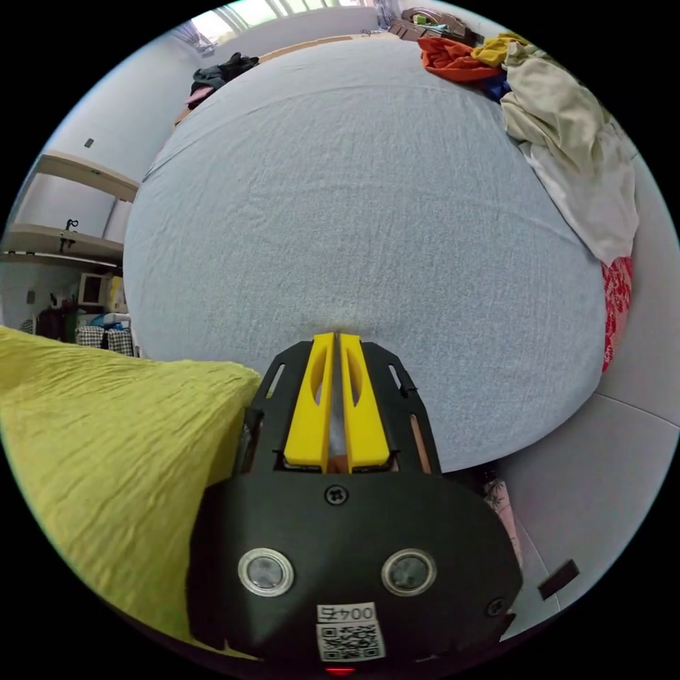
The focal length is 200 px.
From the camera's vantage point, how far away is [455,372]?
0.167 metres

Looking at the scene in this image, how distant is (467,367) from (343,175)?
24.3 centimetres

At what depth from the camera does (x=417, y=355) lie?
173 millimetres

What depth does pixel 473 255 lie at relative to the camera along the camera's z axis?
6.16 inches

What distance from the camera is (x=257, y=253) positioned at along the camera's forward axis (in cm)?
19.9

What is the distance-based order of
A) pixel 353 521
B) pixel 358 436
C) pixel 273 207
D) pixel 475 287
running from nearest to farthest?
pixel 353 521 → pixel 358 436 → pixel 475 287 → pixel 273 207

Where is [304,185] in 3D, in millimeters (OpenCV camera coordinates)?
(-43, -185, 184)

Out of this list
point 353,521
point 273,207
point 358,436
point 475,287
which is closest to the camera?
point 353,521

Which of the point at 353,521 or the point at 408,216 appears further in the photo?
the point at 408,216

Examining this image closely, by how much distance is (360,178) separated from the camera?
172 millimetres

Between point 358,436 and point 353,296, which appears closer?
point 358,436

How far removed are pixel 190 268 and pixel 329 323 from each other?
22.7 centimetres

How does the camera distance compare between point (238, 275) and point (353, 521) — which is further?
point (238, 275)

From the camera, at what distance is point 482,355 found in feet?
0.527

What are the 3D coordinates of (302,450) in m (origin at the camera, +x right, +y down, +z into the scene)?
(-0.013, 0.035, 0.061)

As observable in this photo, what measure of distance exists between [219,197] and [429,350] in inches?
13.55

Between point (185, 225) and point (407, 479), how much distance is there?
39.7cm

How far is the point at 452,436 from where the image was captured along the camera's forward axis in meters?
0.169

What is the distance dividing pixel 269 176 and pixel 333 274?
0.574 feet

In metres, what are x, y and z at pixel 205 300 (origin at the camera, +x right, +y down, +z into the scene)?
(-0.176, -0.057, 0.217)

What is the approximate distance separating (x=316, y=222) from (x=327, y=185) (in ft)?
0.166

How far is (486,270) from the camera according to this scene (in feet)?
0.507

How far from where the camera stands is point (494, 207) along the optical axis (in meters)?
0.145
